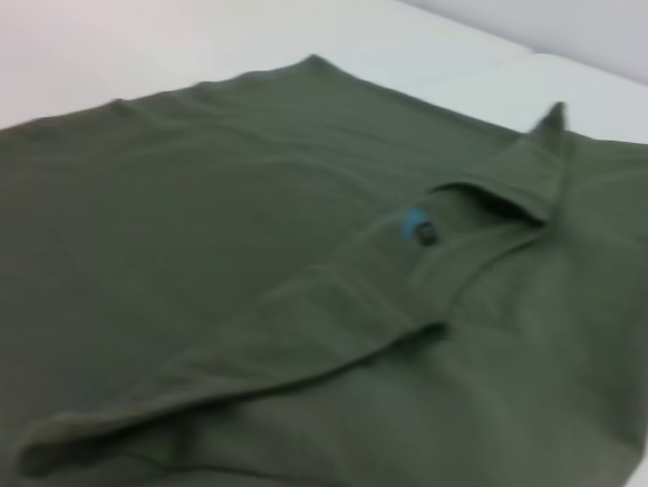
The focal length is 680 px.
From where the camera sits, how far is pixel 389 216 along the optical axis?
44.0 centimetres

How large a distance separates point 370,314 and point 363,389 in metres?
0.057

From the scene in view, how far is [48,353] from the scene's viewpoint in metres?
0.291

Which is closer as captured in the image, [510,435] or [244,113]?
[510,435]

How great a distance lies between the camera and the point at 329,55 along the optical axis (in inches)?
29.32

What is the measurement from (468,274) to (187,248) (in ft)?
0.528

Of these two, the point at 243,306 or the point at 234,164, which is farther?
the point at 234,164

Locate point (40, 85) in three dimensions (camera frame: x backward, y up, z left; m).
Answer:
(-0.548, 0.126, 0.225)

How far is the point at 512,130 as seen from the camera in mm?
590

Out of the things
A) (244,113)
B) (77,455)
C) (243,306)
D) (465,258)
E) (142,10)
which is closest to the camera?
(77,455)

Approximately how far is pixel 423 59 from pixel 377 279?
0.480 meters

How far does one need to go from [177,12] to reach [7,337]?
0.582m

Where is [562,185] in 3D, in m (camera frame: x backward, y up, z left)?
(-0.517, 0.043, -0.180)

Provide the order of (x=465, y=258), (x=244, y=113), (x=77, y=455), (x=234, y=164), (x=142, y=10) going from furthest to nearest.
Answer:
(x=142, y=10) > (x=244, y=113) > (x=234, y=164) > (x=465, y=258) > (x=77, y=455)

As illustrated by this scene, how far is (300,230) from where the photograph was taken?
41.3cm

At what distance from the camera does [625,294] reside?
0.394 metres

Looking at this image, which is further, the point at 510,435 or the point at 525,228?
the point at 525,228

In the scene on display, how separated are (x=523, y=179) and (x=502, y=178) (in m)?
0.017

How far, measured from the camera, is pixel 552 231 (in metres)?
0.453

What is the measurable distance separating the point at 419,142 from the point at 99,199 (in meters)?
0.268

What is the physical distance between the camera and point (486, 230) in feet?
1.458

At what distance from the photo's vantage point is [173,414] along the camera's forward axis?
0.272 m

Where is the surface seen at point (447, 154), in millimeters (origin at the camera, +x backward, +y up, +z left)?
(-545, 71, -99)
